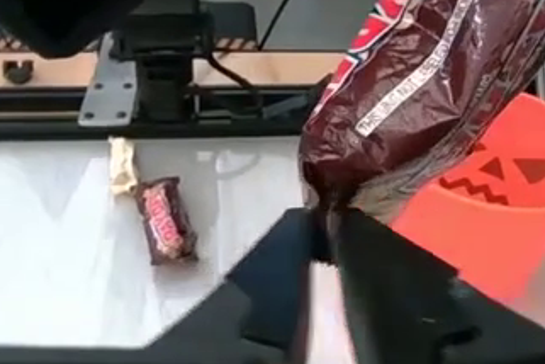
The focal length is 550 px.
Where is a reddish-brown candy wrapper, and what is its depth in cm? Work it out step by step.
Location: (452, 45)
Edges: (375, 7), (516, 94)
Size in the image = sqrt((516 - 375)**2 + (94 - 7)**2) = 166 px
Physical size ~ 3.1 cm
Distance from the camera = focal length * physical size / size in the image = 550 * 3.1 / 166 = 10.3 cm
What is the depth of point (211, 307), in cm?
6.7
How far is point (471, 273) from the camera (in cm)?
37.1
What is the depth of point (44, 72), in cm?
63.4
